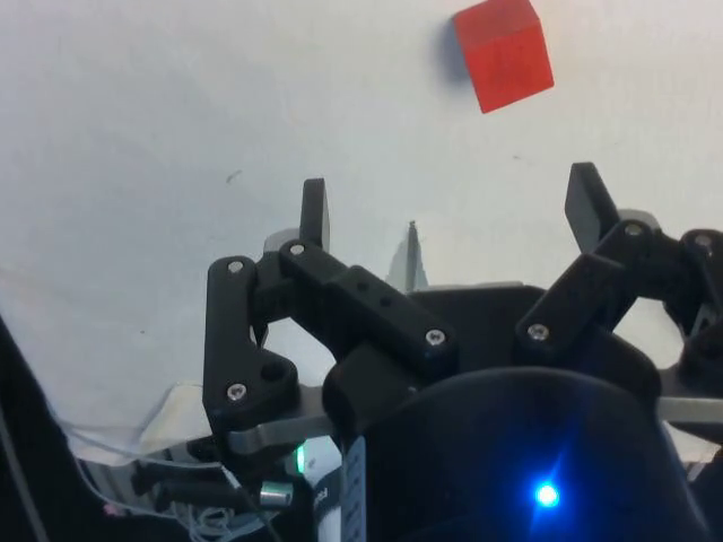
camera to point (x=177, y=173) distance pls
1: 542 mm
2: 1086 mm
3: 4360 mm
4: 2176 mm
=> 1: 542 mm
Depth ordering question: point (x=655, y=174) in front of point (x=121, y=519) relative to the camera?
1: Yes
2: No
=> 1: Yes
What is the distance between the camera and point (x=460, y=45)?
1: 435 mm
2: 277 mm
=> 1: 435 mm
